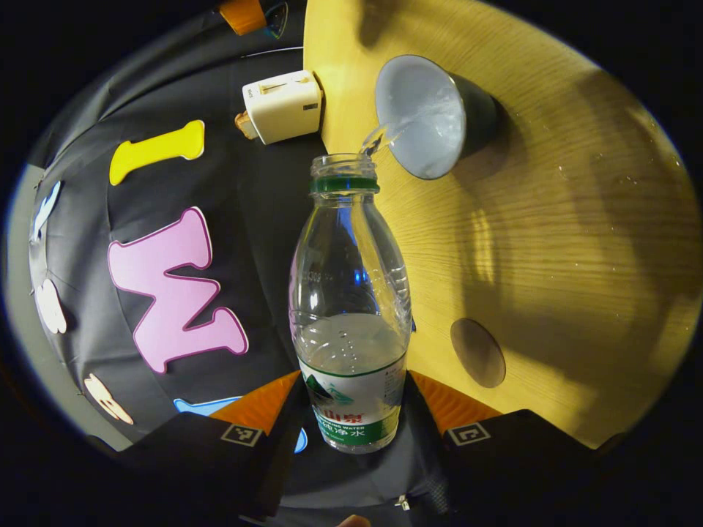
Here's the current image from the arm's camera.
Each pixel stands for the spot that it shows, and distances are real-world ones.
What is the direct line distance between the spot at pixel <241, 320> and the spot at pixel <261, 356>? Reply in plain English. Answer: Roughly 95 mm in a straight line.
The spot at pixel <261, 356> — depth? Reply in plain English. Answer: It's about 425 mm away.
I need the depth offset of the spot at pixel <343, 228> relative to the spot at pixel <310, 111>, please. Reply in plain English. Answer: My estimate is -283 mm.
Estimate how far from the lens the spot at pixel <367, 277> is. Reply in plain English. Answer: 95 mm from the camera.
